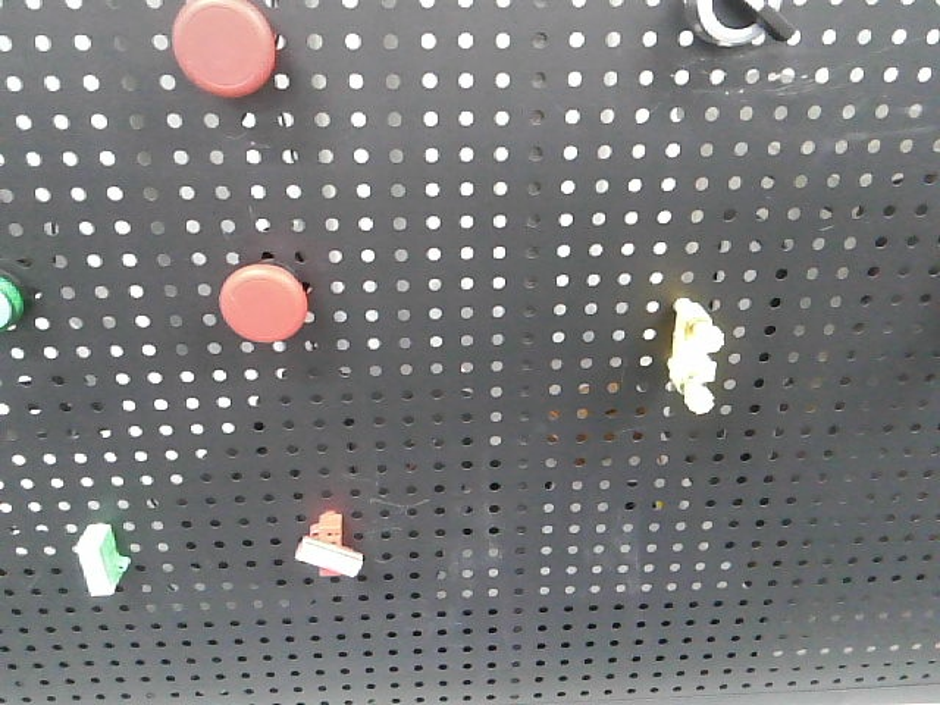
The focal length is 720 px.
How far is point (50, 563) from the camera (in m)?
0.419
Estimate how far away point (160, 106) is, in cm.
31.3
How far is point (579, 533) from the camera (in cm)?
43.0
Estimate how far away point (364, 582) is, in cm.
43.9
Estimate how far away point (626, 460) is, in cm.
40.7
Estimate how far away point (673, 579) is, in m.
0.451
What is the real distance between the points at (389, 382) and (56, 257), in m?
0.168
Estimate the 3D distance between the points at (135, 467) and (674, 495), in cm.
30.3
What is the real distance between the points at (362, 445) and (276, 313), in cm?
9.9
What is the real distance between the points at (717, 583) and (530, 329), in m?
0.216
